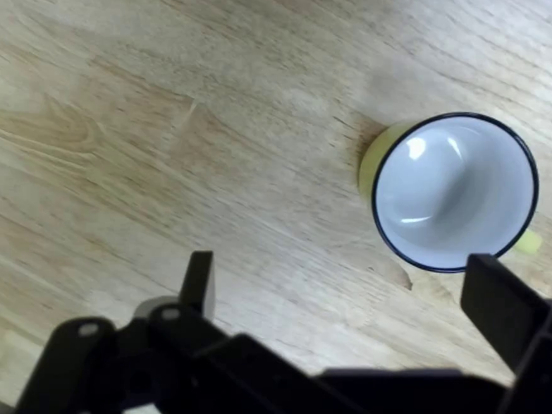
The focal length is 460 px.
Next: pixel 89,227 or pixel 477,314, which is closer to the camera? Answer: pixel 477,314
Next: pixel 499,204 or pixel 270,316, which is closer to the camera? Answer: pixel 499,204
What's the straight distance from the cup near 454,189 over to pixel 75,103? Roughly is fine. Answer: 298 millimeters
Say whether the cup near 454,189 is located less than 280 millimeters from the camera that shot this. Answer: no
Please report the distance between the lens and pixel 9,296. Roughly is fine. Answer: 391 millimeters
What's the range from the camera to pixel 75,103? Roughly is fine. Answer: 355 millimeters
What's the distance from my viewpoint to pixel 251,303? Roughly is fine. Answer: 389 millimeters
